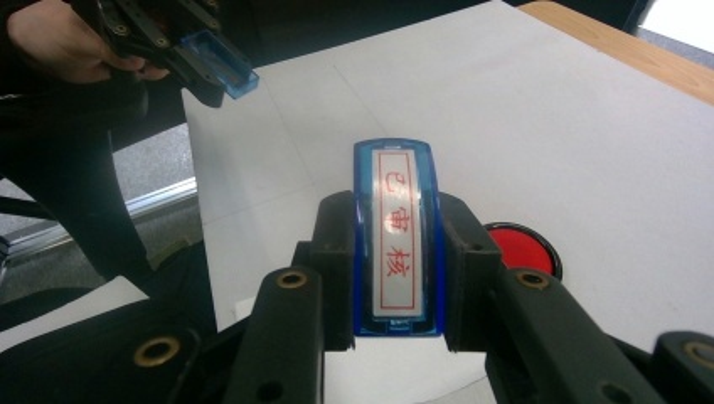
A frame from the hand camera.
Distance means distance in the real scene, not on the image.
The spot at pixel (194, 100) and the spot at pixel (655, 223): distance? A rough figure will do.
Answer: Approximately 20 in.
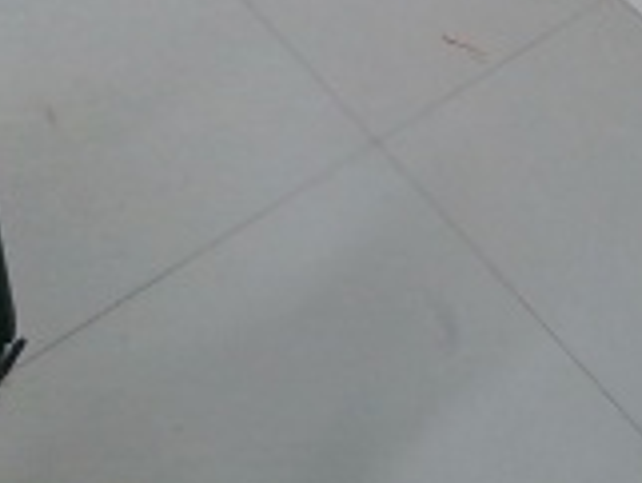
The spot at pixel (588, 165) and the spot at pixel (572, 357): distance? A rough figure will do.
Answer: Approximately 2 in.
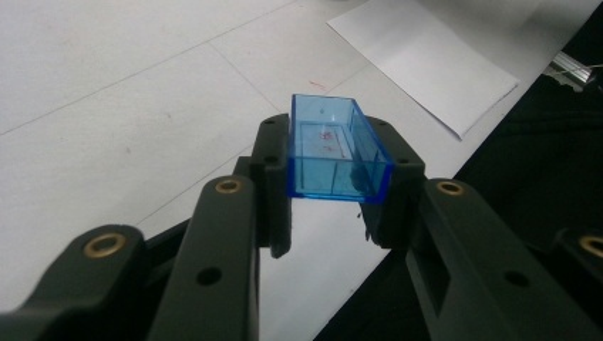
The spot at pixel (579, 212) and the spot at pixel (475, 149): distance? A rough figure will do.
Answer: Approximately 3 in.
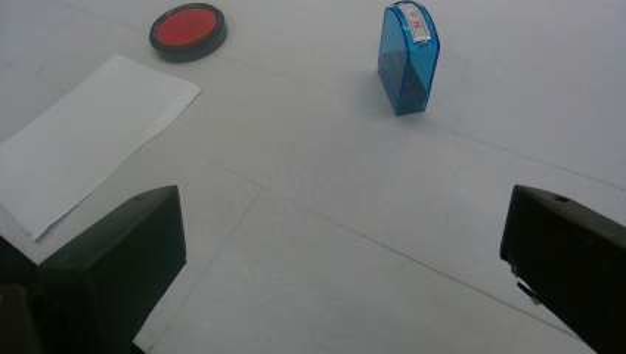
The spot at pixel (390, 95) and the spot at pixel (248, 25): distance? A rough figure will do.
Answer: Approximately 6 in.
